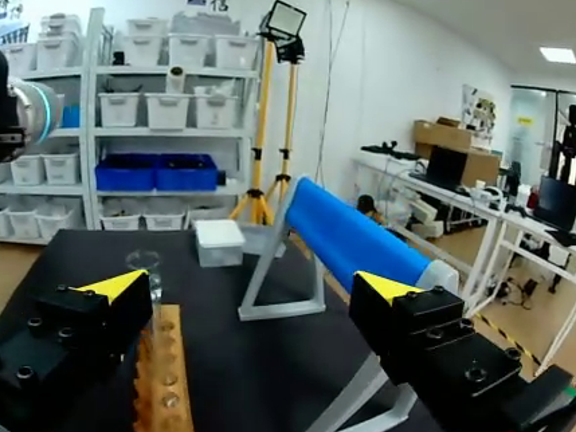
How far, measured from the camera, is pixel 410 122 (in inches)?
121.76

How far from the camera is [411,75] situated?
288.0 cm

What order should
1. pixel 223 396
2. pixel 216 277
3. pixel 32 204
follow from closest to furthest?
pixel 223 396, pixel 216 277, pixel 32 204

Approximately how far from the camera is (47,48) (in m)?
1.14

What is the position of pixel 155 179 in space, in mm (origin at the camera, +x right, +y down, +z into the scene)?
(-890, -234, 1745)

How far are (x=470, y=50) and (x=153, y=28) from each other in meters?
4.38

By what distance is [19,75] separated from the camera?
108.5cm

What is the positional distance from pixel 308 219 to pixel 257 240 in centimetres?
39.6

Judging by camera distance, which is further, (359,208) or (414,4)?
(414,4)

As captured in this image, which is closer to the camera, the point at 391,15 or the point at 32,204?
the point at 32,204

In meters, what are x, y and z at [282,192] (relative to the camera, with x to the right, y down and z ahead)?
(-0.042, -0.184, 2.216)

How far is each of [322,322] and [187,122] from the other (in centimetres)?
172.5

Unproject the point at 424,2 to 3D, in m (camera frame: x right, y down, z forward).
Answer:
(1.713, -2.360, 2.303)

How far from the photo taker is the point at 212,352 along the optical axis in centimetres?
40.6

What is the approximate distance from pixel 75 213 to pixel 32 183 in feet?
1.40

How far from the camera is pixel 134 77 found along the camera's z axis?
69.92 inches

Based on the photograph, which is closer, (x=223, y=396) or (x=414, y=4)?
(x=223, y=396)

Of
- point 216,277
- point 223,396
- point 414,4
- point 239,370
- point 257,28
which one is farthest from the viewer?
point 414,4

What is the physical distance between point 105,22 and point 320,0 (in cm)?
202.8

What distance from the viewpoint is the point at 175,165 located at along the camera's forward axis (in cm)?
206.1

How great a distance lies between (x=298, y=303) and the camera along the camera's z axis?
1.738 ft

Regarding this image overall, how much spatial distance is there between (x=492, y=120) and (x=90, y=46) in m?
5.51

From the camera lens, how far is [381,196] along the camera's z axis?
3.10 meters
